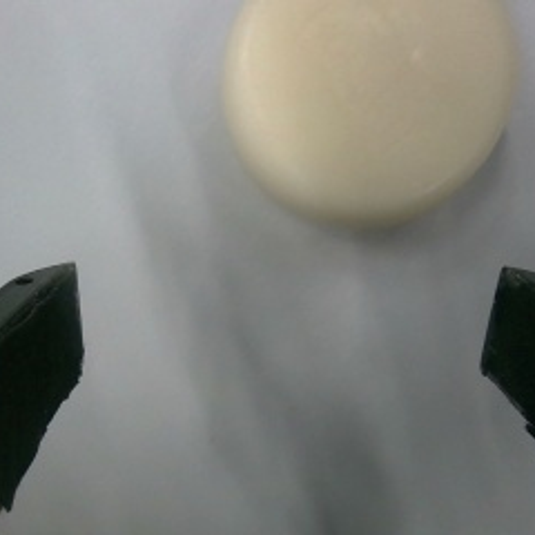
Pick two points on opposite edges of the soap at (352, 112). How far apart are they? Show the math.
Actual size ≈ 6.0 cm
Edges: (226, 112), (509, 112)
Apparent size = 509 − 226 = 283 px
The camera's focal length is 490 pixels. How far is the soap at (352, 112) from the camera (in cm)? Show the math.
Depth = focal length × actual size / apparent size = 490 × 6.0 / 283 = 10.4 cm
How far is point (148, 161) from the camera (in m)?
0.140
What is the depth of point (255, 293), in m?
0.145
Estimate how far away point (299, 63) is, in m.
0.100
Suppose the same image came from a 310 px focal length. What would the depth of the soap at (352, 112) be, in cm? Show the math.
Depth = focal length × actual size / apparent size = 310 × 6.0 / 283 = 6.6 cm
